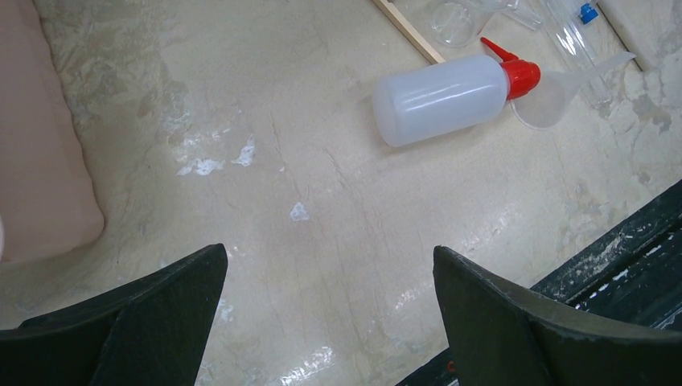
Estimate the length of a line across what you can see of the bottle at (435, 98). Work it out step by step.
Physical span ~ 14.4 cm
Edge pixels: (377, 123), (527, 61)
Span in the image = sqrt((527 - 377)**2 + (123 - 61)**2) = 162 px
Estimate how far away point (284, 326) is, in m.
0.305
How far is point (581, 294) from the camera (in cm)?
34.0
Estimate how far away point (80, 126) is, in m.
0.295
